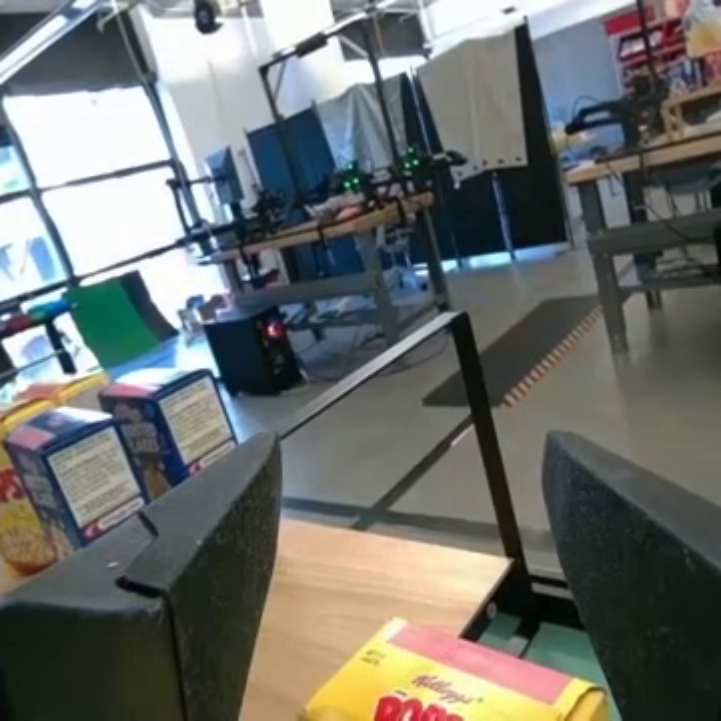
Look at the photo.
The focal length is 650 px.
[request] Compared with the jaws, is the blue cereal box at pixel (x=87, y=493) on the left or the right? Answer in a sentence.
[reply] To grasp the blue cereal box at pixel (x=87, y=493), the jaws have to slide left.
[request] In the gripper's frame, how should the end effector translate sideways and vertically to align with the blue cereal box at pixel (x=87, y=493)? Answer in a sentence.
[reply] To line the gripper up with the blue cereal box at pixel (x=87, y=493) in its own frame, it should move 16 centimetres left and 13 centimetres down.
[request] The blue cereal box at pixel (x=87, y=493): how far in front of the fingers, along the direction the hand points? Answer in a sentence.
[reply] Measured along the approach axis, the fingertips are short of the blue cereal box at pixel (x=87, y=493) by 21 centimetres.
